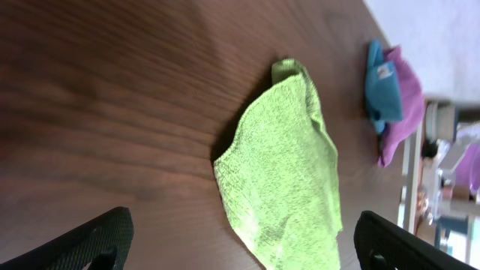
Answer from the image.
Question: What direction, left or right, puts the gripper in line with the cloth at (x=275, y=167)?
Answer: Right

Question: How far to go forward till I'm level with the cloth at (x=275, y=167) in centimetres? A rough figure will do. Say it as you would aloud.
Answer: Fifteen centimetres

